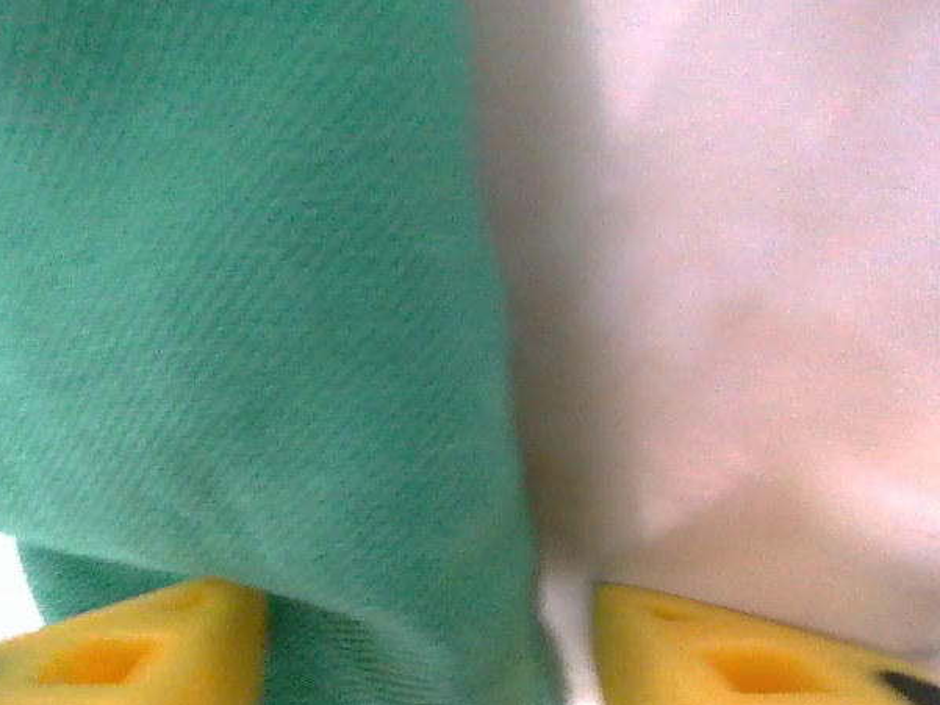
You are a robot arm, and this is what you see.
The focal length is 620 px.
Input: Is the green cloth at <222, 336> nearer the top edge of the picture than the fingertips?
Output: yes
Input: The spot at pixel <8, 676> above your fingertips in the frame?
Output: no
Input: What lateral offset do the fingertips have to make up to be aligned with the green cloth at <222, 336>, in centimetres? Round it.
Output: left 2 cm
